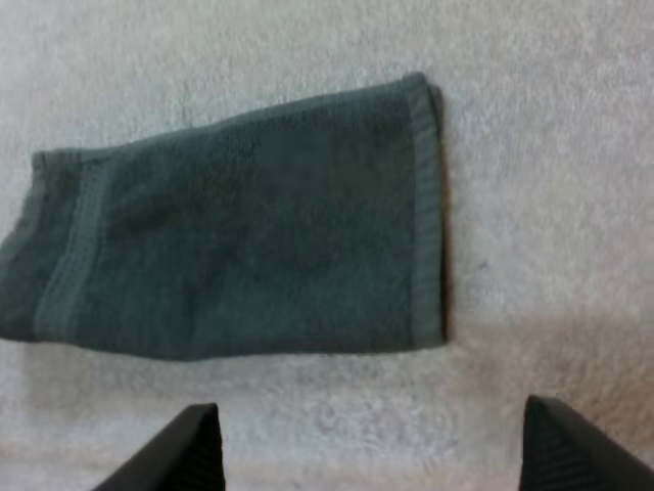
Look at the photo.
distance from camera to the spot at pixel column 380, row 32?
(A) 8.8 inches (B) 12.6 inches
B
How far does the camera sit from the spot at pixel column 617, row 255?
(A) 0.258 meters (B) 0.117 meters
A
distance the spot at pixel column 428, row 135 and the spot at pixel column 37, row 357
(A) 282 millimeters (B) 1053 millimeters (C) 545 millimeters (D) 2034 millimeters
A
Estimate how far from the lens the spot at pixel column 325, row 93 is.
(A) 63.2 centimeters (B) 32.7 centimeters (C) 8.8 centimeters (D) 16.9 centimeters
B
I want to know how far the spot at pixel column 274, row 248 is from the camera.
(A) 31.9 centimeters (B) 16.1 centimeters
A
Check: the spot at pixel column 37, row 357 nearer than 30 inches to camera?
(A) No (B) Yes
B
